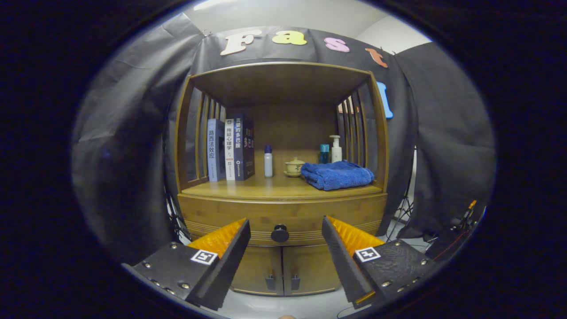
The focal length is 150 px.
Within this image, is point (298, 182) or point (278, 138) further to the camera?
point (278, 138)

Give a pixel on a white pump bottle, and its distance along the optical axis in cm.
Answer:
(336, 149), 56.4 cm

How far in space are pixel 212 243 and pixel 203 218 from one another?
0.260 metres

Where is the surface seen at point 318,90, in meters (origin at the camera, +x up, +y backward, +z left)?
(0.313, -0.455, -0.115)

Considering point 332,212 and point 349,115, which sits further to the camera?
point 349,115

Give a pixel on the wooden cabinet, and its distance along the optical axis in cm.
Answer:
(283, 88), 44.7 cm

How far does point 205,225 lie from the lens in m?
0.290

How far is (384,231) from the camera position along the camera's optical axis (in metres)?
0.787

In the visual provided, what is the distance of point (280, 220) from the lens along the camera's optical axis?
0.292m

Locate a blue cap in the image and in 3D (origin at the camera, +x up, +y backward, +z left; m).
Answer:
[268, 149], at (0.073, -0.556, 0.070)

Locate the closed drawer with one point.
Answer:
(283, 215)

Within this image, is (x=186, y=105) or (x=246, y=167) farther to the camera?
(x=246, y=167)

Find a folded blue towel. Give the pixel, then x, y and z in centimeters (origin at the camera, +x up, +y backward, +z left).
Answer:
[337,174], at (-2.6, -34.0, -12.5)

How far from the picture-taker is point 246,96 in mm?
499

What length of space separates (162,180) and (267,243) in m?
0.622

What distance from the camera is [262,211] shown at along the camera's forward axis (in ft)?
0.952

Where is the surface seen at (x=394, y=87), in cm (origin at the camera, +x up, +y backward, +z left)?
(60.7, -63.6, -73.6)

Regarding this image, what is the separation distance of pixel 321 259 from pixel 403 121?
982 millimetres

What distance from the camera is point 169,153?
561 mm

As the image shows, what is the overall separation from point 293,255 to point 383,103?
3.177 ft

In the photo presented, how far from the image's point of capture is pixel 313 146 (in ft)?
2.140

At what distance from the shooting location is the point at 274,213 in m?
0.291

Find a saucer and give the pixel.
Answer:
[291, 174]
